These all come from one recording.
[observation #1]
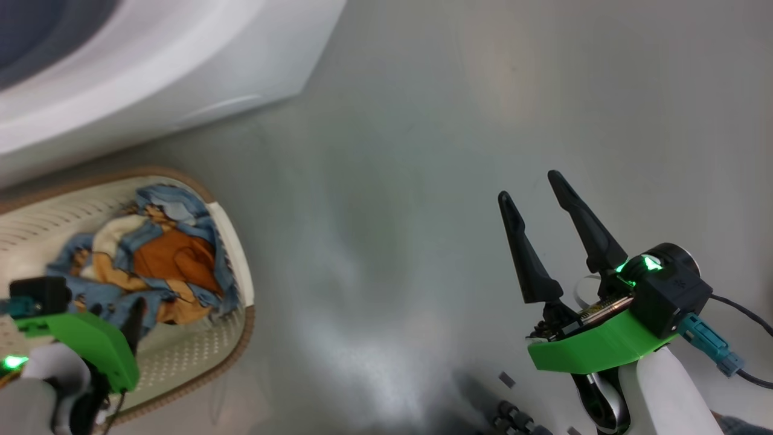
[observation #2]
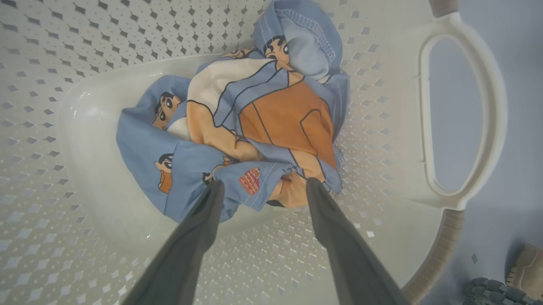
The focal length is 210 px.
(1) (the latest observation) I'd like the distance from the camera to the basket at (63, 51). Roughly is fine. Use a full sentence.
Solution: The camera is separated from the basket at (63, 51) by 5 inches.
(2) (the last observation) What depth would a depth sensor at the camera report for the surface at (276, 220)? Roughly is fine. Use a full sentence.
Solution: The estimated depth of the surface at (276, 220) from the camera is 9 inches.
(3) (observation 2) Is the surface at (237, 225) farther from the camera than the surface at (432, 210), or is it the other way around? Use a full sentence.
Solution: Of the surface at (237, 225) and the surface at (432, 210), the camera is farther from the surface at (237, 225).
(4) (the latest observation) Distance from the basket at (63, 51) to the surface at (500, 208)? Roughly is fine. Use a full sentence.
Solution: The actual distance between the surface at (500, 208) and the basket at (63, 51) is close to 27 inches.
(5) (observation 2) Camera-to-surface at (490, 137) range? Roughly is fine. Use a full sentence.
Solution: Measured from the camera, the surface at (490, 137) is 4 inches away.
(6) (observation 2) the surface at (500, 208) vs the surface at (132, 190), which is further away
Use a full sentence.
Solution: Seen from the camera, of the surface at (500, 208) and the surface at (132, 190) the further one is the surface at (500, 208).
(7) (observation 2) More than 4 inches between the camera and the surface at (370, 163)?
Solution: Yes
